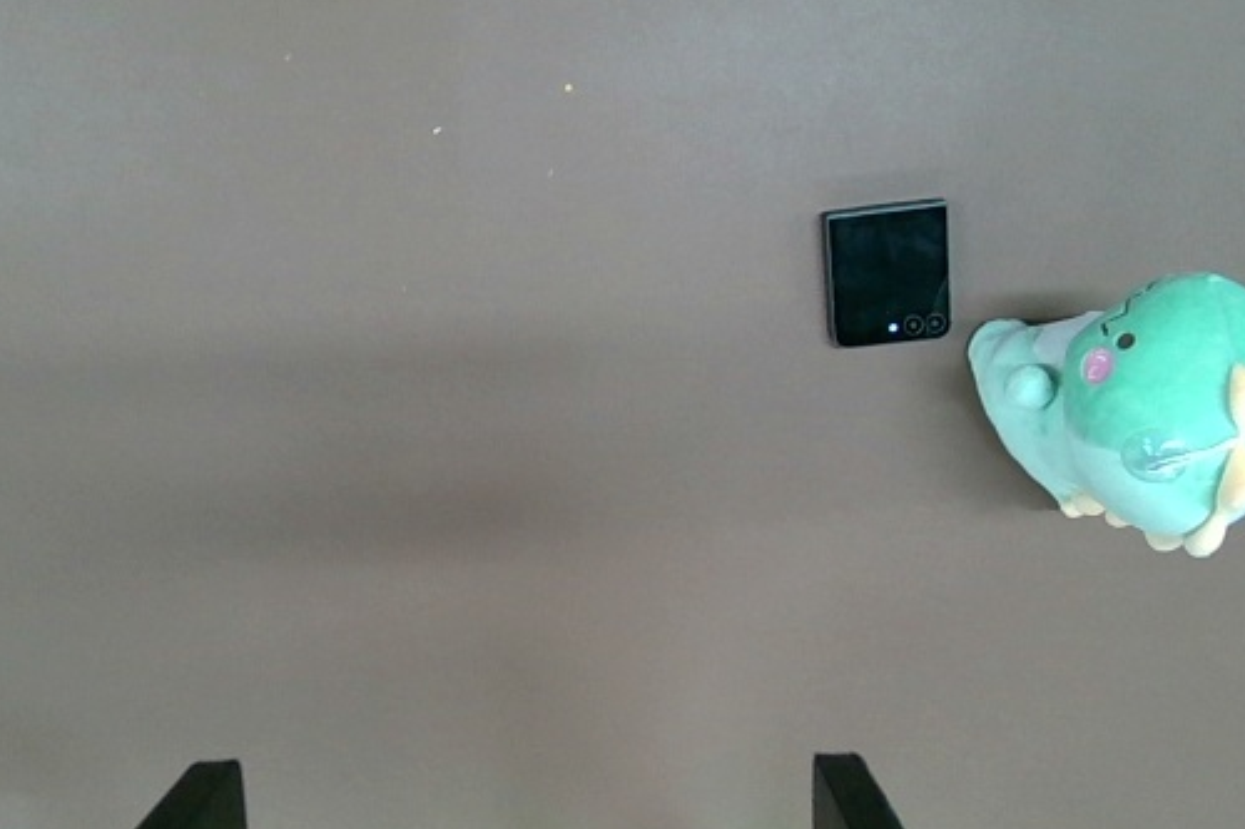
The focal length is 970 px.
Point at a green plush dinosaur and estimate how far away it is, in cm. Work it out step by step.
Position in the image: (1161, 409)
Opposite edges: (1123, 304), (1183, 545)
Size in pixels = √((1183 - 1123)² + (545 - 304)²) = 248 px
Physical size ≈ 11.7 cm
Distance from the camera = focal length × physical size / size in pixels = 970 × 11.7 / 248 = 45.8 cm
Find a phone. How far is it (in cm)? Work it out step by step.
Position in the image: (882, 247)
Opposite edges: (883, 205), (892, 342)
Size in pixels = √((892 - 883)² + (342 - 205)²) = 137 px
Physical size ≈ 8.1 cm
Distance from the camera = focal length × physical size / size in pixels = 970 × 8.1 / 137 = 57.4 cm
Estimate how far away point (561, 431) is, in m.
0.619
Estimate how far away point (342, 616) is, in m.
0.659
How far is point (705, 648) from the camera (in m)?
0.652
